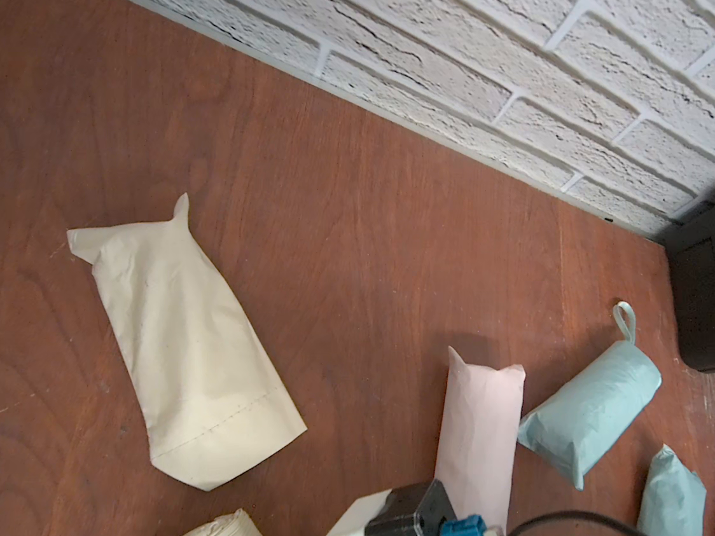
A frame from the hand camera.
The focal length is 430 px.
Which is nearer to the camera, would you say: pixel (14, 513) or pixel (573, 196)?
pixel (14, 513)
how about pixel (278, 250), is it farther than 0.2 m from the camera
(yes/no)
yes
Which one is deeper in the image, pixel (473, 458) or pixel (411, 331)?
pixel (411, 331)
So how far away from us is pixel (6, 259) in this picture?
0.31 m
What is the distance between the camera and pixel (463, 403)?
0.32 m
What's the as-the-crow-flies distance from pixel (14, 513) to pixel (278, 250)?
0.21 m
